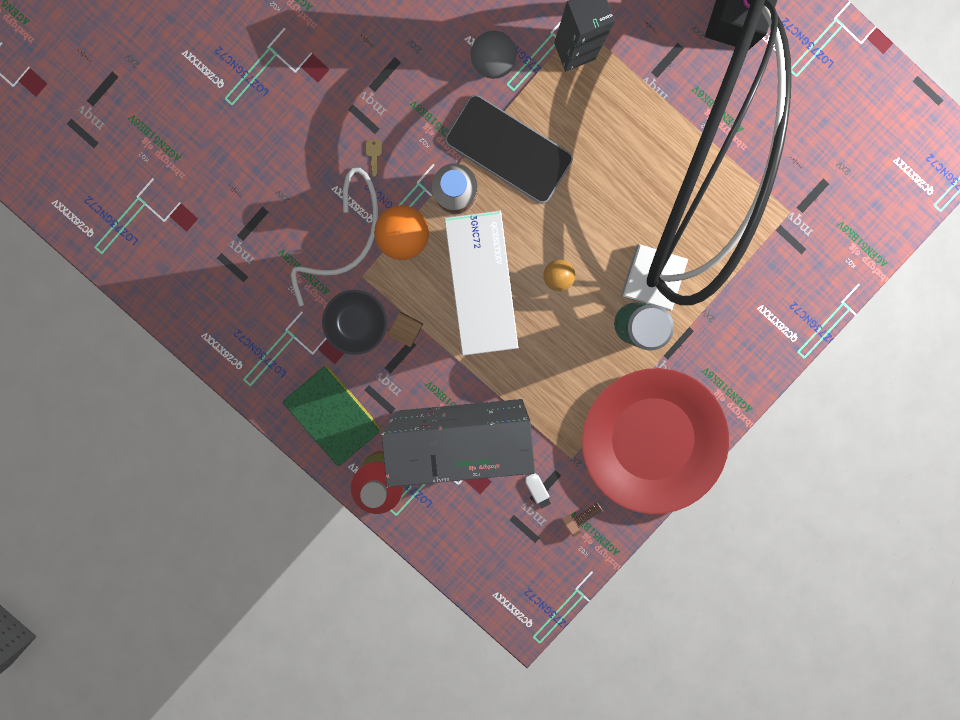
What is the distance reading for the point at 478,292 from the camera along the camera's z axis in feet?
3.732

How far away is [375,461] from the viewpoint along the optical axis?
1.285m

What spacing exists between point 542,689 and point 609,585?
10.62 inches

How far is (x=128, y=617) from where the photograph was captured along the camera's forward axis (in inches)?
90.21

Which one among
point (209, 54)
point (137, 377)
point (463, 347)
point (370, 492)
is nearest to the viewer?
point (463, 347)

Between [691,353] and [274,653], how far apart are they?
1.341m

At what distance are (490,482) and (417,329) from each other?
22.1 cm

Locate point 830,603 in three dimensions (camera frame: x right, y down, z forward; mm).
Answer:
(753, 523, 2290)

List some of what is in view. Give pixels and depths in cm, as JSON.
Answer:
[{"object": "bolt", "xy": [581, 519], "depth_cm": 135.6}, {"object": "box", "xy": [583, 31], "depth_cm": 113.3}]

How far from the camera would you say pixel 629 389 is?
4.415ft

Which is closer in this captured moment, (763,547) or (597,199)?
(597,199)

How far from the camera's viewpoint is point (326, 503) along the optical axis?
227.4cm

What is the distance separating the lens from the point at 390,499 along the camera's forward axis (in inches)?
49.71

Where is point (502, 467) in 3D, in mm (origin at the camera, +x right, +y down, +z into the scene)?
(24, 116, 1147)

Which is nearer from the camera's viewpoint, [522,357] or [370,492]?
[370,492]

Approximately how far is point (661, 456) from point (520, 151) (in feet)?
1.395

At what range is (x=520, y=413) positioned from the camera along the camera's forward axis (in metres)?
1.211

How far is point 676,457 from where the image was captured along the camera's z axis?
1.361 m
